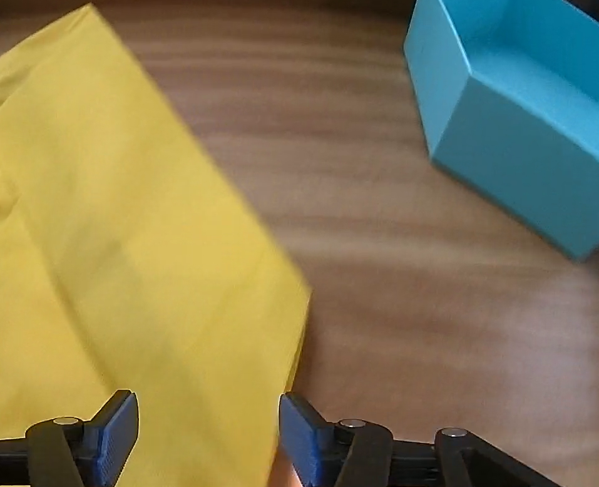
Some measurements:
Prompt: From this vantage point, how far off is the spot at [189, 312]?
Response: 26.1cm

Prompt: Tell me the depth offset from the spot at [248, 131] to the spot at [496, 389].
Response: -7.9cm

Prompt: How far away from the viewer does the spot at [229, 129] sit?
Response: 36.6cm

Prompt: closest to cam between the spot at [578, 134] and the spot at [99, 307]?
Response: The spot at [99, 307]

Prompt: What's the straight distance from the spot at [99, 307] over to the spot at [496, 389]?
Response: 26.5cm

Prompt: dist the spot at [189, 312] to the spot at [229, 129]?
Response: 16.9cm

